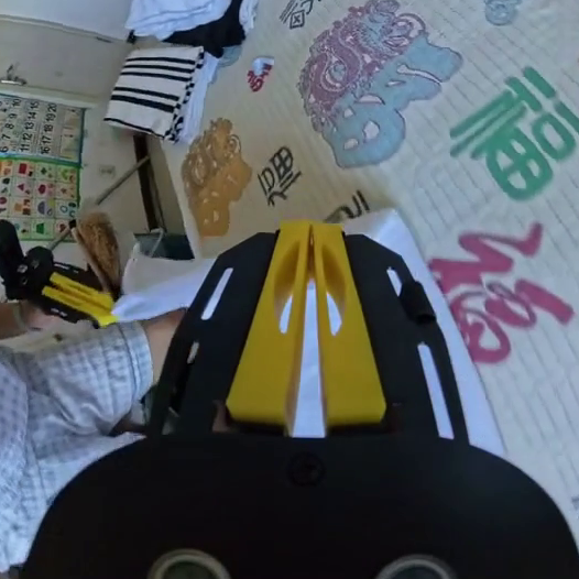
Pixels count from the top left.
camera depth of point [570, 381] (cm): 16.4
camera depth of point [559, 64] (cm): 12.6
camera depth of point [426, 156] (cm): 21.7
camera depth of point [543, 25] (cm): 12.3
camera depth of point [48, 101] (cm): 126.9
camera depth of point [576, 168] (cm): 14.0
